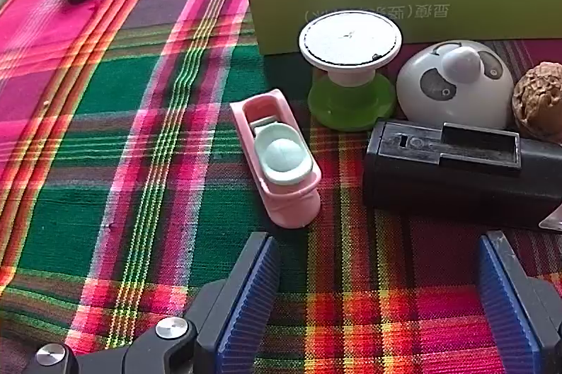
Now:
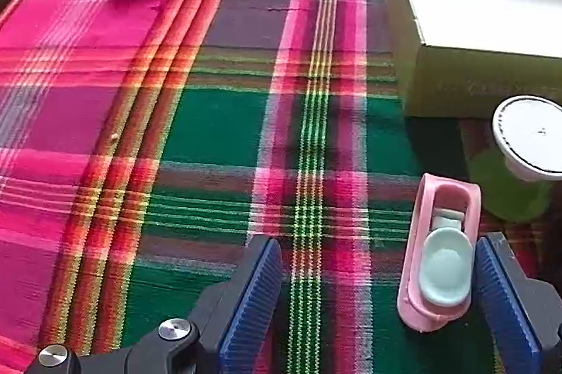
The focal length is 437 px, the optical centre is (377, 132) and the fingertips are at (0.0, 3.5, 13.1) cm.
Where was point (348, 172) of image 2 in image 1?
[206, 104]
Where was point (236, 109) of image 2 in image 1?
[134, 70]
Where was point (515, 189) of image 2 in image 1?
[344, 99]
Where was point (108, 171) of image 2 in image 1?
[38, 127]
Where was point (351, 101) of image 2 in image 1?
[221, 51]
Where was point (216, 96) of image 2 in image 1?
[122, 63]
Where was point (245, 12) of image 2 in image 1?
out of view
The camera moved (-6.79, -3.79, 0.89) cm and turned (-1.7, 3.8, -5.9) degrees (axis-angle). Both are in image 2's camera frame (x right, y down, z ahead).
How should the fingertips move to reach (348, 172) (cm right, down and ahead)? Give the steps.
In image 1: (206, 104)
Lens distortion: small
Corrected for the turn = (206, 104) rotated by (1.7, -3.8, 5.9) degrees = (176, 70)
Parallax in x = 176 - 348 = -172 px
Pixels from centre = 176 - 377 = -201 px
Depth = (focal length * move right - pixels from centre * move ahead) / parallax = (437 * (-6.79) - (-201) * 0.89) / (-172) = (-2967.23 - (-178.89)) / (-172) = -2788.34 / (-172) = 16.2 cm
Right of the camera = (x - centre x) * depth / focal length = (348 - 377) * 16.2 / 437 = -1.1 cm
Down from the camera = (y - centre y) * depth / focal length = (172 - 132) * 16.2 / 437 = 1.5 cm
From the fingertips = (right, down, depth) - fingertips = (-1.1, 1.5, 16.2) - (0.0, 3.5, 13.1) = (-1.1, -2.0, 3.1) cm
Between the fingers? no
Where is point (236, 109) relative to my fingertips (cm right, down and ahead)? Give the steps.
In image 1: (134, 70)
Lens distortion: too large to triangulate
Depth: about 16.4 cm
Right of the camera: about -5.5 cm
Down from the camera: about -0.9 cm
From the fingertips = (right, down, depth) - fingertips = (-5.5, -0.9, 16.4) - (0.0, 3.5, 13.1) = (-5.5, -4.4, 3.3) cm
Between the fingers? no
